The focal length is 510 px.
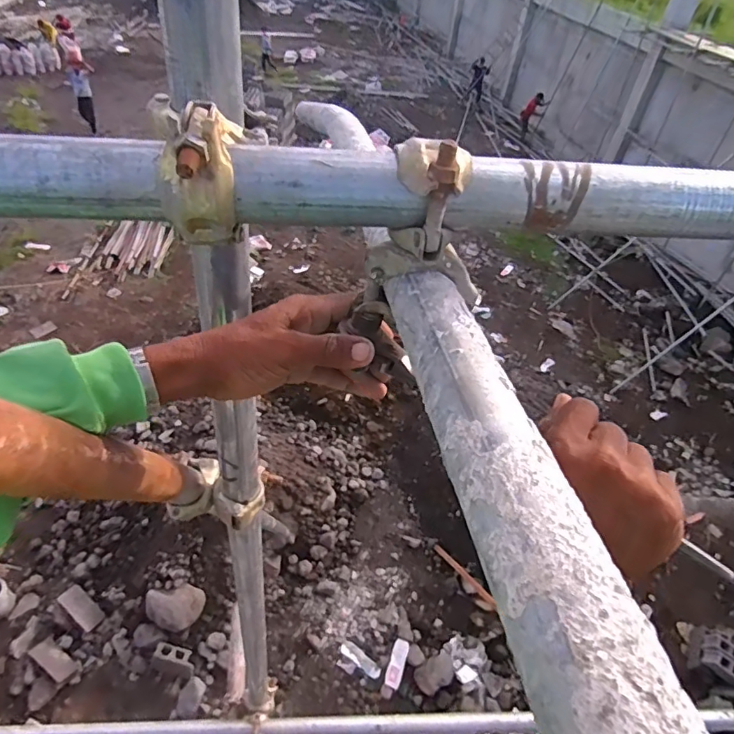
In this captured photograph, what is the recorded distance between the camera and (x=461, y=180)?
0.318 meters

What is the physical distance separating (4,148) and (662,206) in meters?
0.417

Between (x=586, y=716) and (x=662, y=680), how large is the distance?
27 millimetres

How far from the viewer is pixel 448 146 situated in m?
0.293

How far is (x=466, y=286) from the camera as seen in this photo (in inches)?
14.89

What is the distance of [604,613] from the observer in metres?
0.171

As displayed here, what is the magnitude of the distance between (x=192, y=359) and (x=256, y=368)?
46 mm

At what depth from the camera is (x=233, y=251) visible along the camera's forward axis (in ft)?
1.391

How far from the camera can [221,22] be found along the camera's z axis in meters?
0.317

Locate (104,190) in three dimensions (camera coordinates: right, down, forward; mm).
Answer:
(-157, -105, 304)

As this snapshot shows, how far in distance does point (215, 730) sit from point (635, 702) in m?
1.630

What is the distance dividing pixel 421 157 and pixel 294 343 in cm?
15.6

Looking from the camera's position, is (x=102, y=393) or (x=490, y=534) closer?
(x=490, y=534)

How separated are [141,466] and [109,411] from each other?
0.093 m

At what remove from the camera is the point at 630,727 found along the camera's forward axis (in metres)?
0.146

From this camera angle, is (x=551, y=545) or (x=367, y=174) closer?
(x=551, y=545)

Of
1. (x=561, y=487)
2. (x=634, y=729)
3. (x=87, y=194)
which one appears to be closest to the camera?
(x=634, y=729)

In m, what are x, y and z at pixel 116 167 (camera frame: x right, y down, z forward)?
(-0.149, -0.119, 0.302)

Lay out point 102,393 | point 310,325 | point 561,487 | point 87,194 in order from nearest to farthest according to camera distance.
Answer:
point 561,487
point 87,194
point 102,393
point 310,325

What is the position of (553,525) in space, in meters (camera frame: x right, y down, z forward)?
(0.073, 0.062, 0.198)

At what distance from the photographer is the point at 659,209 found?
1.146 ft

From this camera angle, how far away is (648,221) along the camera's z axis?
1.163ft

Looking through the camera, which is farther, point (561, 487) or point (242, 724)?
point (242, 724)
